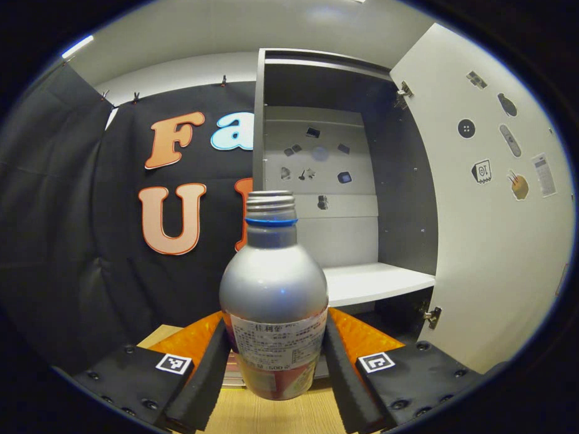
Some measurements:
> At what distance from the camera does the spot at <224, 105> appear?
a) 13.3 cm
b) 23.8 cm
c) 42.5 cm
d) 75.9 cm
d
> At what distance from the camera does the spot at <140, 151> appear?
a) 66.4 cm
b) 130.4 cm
a
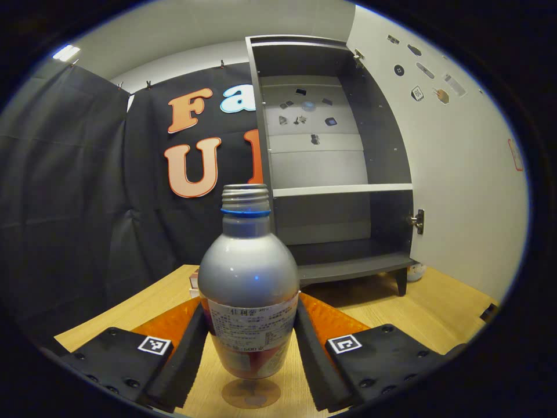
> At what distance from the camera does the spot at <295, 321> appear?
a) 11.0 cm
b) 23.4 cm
a
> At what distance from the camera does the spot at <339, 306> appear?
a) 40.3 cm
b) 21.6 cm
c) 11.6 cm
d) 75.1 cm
a
